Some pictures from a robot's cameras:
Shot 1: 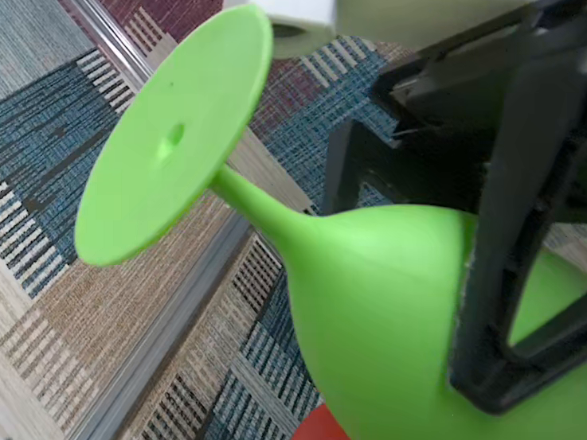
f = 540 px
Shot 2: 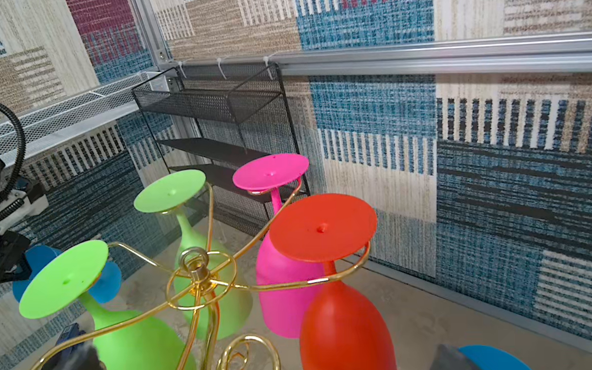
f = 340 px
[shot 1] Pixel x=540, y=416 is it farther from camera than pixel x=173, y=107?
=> yes
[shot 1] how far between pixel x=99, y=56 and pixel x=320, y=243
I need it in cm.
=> That's roughly 77.8 cm.
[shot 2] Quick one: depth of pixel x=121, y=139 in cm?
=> The camera is 79.3 cm from pixel x=121, y=139.
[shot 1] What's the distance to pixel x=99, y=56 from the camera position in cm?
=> I'd estimate 82.5 cm.
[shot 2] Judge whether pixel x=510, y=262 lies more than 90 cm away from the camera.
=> no
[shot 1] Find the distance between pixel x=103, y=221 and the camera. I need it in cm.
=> Approximately 13.6 cm.
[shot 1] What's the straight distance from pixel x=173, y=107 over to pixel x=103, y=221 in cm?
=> Just about 3.5 cm.
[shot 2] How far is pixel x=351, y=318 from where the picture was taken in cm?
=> Looks like 26.4 cm.
